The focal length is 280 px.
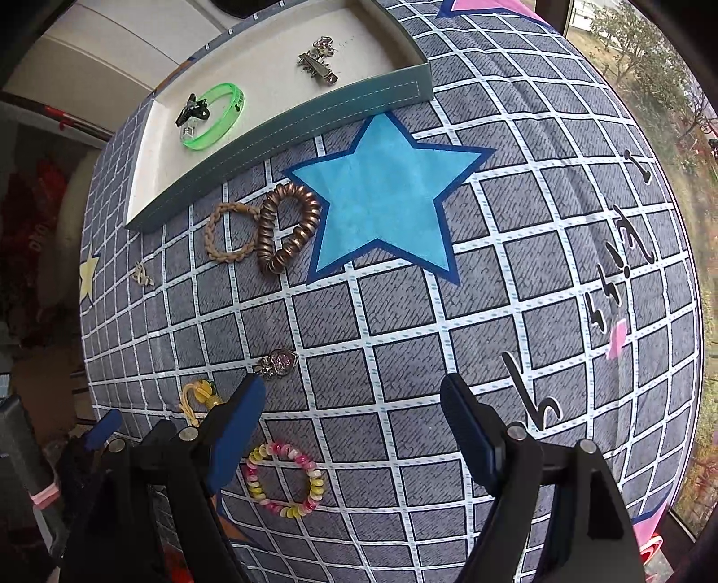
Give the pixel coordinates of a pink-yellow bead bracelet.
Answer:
[284,480]

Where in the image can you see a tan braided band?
[226, 231]

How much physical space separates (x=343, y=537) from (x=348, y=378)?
0.14 meters

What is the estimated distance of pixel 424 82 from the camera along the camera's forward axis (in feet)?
0.42

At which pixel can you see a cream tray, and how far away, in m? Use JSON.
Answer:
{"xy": [313, 123], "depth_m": 0.157}

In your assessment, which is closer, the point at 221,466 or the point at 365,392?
the point at 221,466

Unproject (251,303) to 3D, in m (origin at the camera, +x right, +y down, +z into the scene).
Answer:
(-0.070, -0.002, 0.183)

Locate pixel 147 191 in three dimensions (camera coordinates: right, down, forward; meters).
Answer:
(-0.226, -0.127, 0.225)

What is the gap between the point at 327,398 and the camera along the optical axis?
0.541ft

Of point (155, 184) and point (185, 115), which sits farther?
point (155, 184)

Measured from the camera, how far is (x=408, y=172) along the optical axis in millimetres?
153

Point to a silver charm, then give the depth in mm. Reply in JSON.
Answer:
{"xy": [276, 361], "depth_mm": 172}

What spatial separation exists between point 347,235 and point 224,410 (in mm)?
120

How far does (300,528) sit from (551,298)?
9.70 inches

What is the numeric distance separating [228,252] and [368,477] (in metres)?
0.18

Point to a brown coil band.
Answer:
(287, 226)

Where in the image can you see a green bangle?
(215, 117)

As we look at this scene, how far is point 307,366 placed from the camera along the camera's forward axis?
0.17m

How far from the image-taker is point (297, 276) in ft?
0.57

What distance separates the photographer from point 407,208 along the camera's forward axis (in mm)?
153

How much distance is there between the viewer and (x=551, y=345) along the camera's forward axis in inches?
4.95

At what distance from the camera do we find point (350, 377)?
0.527ft
